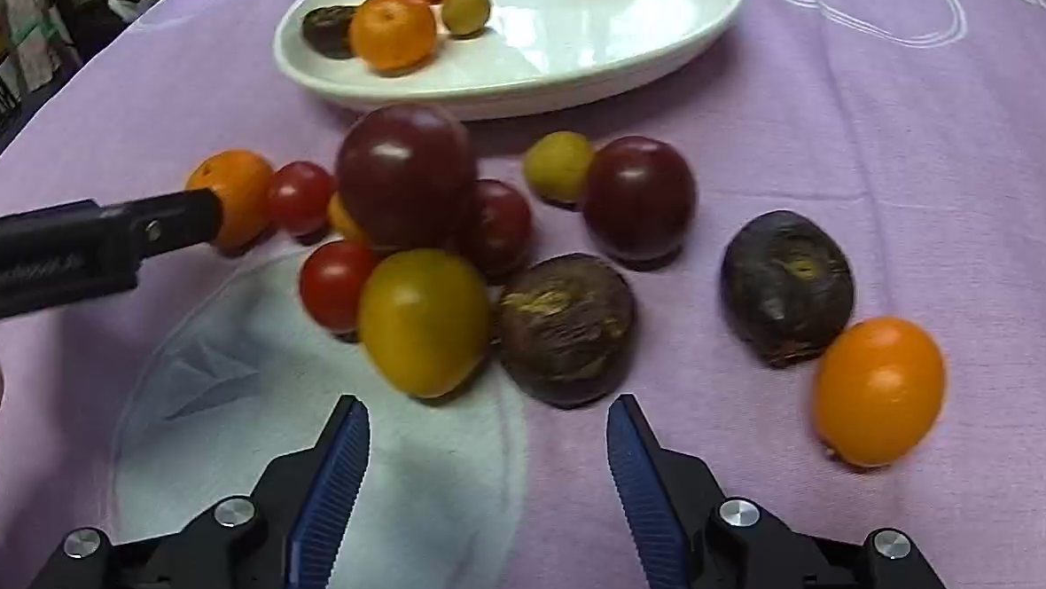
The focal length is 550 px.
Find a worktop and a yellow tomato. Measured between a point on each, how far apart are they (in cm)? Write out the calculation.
Worktop: pixel (930, 109), depth ≈ 18.4 cm
Yellow tomato: pixel (425, 319), depth ≈ 14.1 cm
Gap in the image plane ≈ 23.7 cm
Depth gap = 18.4 - 14.1 = 4.3 cm
Straight-line distance = √(gap in the image plane² + depth gap²) = √(23.7² + 4.3²) = 24.1 cm
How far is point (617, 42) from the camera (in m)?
0.25
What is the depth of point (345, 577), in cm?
12.9
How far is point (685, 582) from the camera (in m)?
0.07
